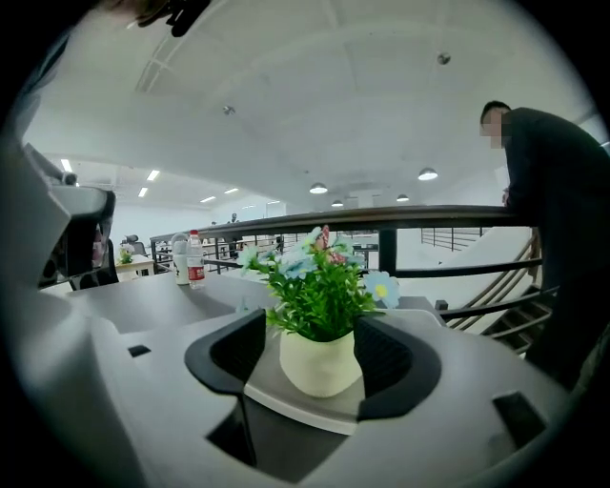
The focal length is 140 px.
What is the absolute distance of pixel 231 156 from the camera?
9.281 ft

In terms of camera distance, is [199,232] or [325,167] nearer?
[199,232]

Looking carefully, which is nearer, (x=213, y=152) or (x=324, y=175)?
(x=213, y=152)

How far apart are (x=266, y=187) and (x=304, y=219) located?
4100 millimetres

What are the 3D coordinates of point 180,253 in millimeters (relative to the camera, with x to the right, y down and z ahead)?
(-531, 50, 491)

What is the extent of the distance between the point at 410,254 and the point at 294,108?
6.839 meters

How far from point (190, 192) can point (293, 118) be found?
209.22 inches

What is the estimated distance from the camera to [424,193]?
15.564ft

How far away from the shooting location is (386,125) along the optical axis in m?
2.640

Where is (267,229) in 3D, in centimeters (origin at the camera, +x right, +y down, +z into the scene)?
(-18.0, -5.5, 64.4)

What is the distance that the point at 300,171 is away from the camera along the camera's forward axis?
487.6 centimetres

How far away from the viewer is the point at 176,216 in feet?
18.370

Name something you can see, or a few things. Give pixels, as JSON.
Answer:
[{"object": "cream pot", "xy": [319, 363]}]

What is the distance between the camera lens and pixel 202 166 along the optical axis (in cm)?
239.6

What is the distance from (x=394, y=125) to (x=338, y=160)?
2.042 meters

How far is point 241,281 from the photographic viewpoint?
2.011 feet

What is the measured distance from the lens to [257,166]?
3551 mm

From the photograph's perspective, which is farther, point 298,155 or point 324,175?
point 324,175
